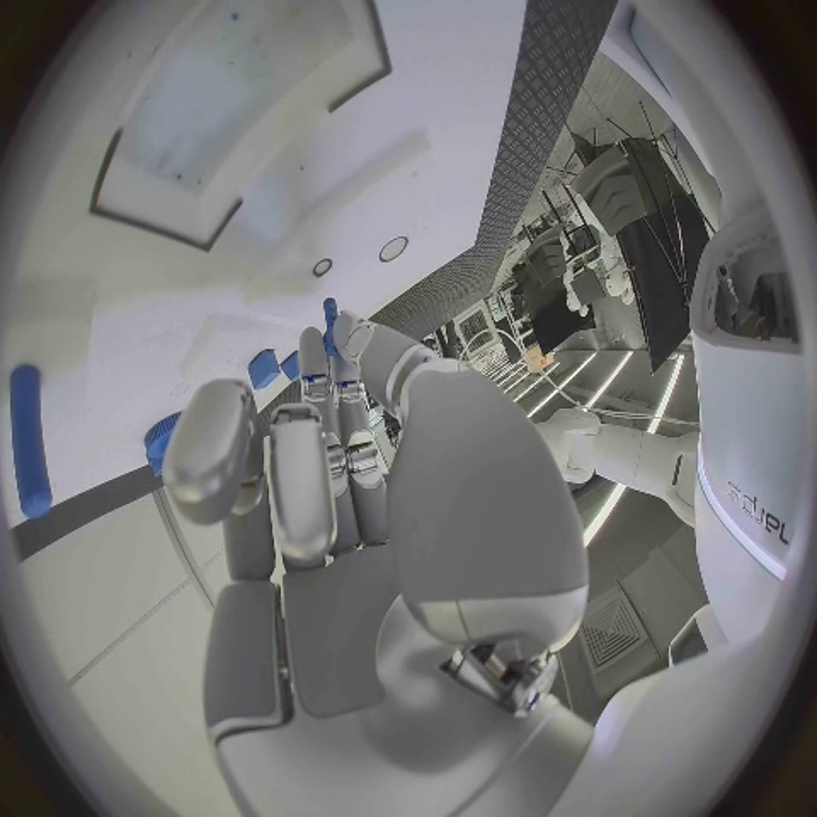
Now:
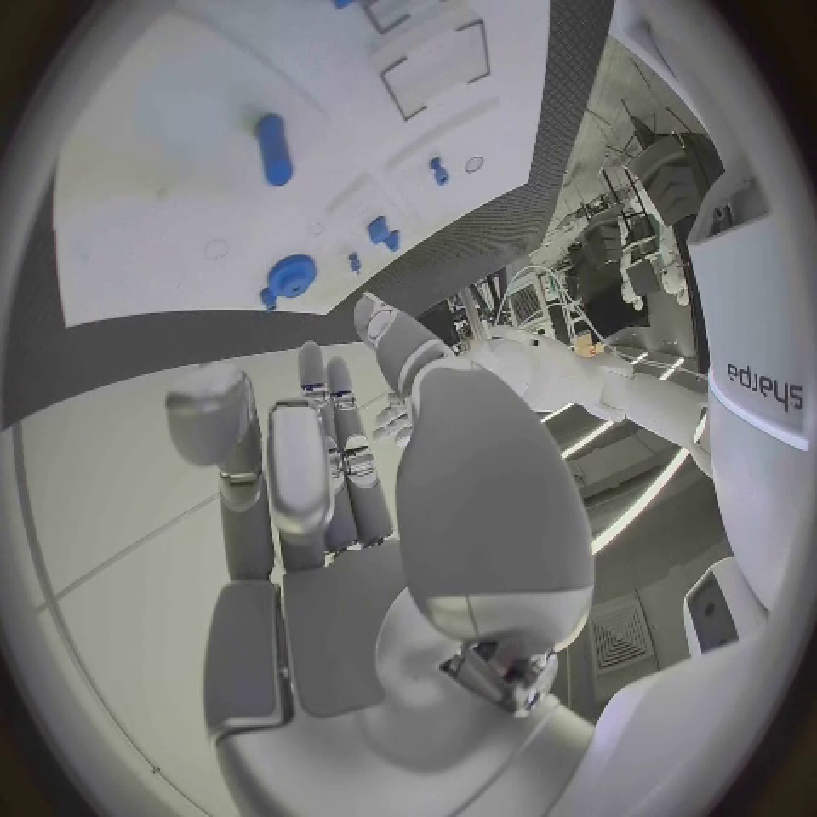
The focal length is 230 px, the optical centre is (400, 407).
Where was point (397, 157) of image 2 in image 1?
[287, 296]
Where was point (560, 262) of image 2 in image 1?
[505, 283]
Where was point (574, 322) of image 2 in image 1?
[523, 337]
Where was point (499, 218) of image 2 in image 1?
[440, 293]
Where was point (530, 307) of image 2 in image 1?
[479, 332]
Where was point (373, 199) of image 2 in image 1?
[272, 341]
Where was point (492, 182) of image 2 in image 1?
[428, 270]
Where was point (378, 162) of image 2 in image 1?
[261, 311]
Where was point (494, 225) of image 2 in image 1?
[434, 300]
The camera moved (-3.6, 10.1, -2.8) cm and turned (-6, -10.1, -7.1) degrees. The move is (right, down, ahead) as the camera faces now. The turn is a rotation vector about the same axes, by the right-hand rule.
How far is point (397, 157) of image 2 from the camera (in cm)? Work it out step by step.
In image 1: (287, 296)
Lens distortion: too large to triangulate
Depth ~ 15.6 cm
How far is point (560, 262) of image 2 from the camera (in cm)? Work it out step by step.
In image 1: (505, 283)
Lens distortion: too large to triangulate
Depth ~ 215.8 cm
